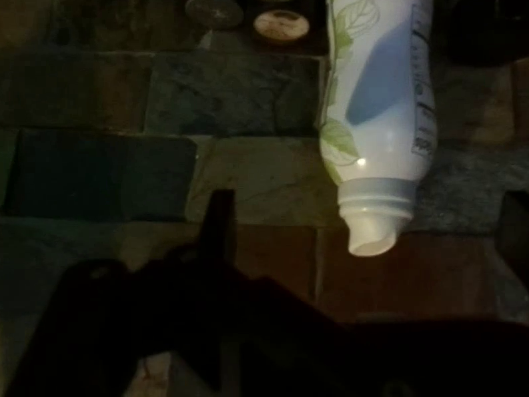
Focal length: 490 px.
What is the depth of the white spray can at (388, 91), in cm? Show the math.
Real size ≈ 4.6 cm
Edges: (325, 93), (431, 90)
Apparent size = √((431 − 325)² + (93 − 90)²) = 106 px
Distance from the camera = focal length × real size / apparent size = 490 × 4.6 / 106 = 21.3 cm
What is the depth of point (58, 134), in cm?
27.1
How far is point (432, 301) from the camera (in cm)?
23.1
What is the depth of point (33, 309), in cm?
24.4
